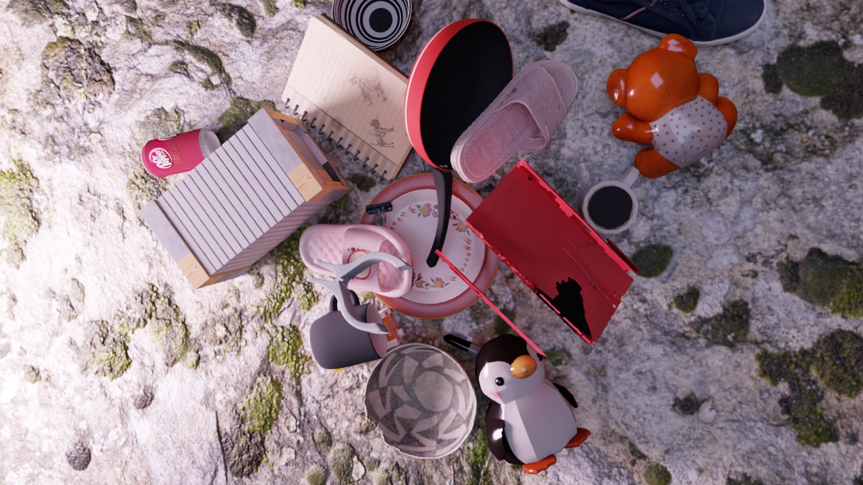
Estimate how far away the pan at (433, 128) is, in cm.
88.9
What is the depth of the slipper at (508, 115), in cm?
86.9
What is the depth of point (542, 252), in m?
0.740
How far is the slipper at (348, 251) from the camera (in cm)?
95.2
